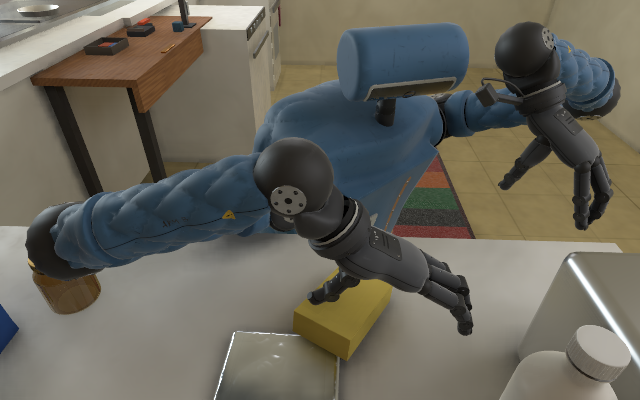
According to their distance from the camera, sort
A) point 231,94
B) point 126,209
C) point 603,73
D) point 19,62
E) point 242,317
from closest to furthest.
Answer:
point 126,209 → point 242,317 → point 603,73 → point 19,62 → point 231,94

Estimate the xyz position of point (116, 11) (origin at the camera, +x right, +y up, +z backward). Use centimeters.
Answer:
(-113.6, 105.2, -218.3)

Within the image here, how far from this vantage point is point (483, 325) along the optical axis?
0.530 meters

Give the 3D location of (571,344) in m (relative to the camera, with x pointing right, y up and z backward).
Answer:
(0.173, -0.099, -0.269)

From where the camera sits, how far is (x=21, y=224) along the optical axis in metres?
1.430

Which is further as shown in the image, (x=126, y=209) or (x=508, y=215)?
(x=508, y=215)

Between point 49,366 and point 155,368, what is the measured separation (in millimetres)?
130

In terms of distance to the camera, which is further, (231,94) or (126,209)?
(231,94)

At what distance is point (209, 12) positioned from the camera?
2.471 meters

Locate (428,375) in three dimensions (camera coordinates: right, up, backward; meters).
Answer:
(0.131, -0.212, -0.472)

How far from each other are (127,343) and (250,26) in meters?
2.060

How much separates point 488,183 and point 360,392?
7.366 feet

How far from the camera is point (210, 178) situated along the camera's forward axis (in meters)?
0.344

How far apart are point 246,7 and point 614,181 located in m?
2.626

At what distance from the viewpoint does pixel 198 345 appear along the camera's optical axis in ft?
1.649

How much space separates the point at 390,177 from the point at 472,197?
170.4 cm

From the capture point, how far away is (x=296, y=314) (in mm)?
482

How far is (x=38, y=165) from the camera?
1506 mm

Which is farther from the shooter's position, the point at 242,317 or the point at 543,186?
the point at 543,186

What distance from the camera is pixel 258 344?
1.599 feet

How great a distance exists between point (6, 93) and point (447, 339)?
160.1 cm

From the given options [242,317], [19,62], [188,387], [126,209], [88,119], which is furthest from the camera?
[88,119]

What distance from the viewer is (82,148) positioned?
65.87 inches
